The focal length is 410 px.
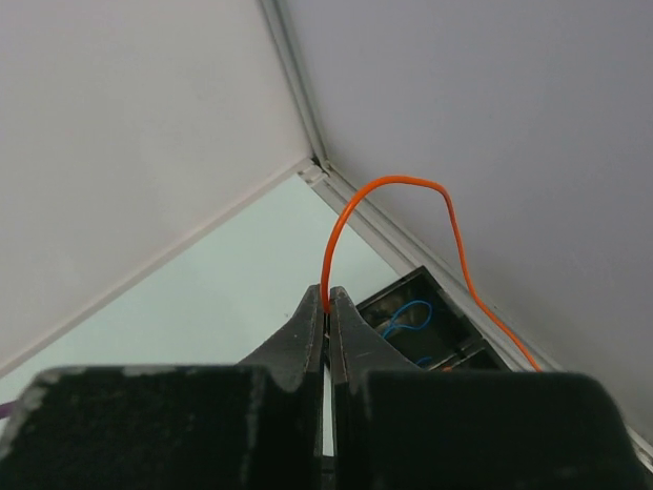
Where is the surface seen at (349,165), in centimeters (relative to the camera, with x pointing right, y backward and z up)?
(4.3, -75.7, 14.6)

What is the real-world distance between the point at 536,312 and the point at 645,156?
290 mm

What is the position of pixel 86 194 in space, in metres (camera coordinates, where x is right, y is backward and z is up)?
(-0.358, -0.614, 0.076)

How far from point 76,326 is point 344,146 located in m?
0.563

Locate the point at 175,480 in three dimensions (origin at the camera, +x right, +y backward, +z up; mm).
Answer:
(-11, -29, -17)

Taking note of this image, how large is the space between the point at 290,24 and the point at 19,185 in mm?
436

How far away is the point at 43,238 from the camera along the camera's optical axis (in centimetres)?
61.6

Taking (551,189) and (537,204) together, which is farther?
(537,204)

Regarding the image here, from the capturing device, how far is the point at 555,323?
492 millimetres

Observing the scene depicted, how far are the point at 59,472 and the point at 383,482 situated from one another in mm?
23

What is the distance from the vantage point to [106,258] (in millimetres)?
701

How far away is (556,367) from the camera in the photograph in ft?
1.764

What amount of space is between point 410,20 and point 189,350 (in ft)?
1.764

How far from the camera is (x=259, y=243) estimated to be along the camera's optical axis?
2.360 feet

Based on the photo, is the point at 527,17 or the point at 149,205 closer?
the point at 527,17

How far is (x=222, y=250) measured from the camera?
72.9 centimetres

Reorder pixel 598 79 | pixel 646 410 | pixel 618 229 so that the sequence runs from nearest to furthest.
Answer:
pixel 598 79 → pixel 618 229 → pixel 646 410

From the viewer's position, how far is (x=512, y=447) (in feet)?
0.098

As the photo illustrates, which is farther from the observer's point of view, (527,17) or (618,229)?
(618,229)

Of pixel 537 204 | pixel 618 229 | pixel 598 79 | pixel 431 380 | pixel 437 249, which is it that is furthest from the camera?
pixel 437 249

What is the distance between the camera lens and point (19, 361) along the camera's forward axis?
2.291ft

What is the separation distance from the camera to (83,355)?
0.675 meters

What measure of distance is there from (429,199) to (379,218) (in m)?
0.164
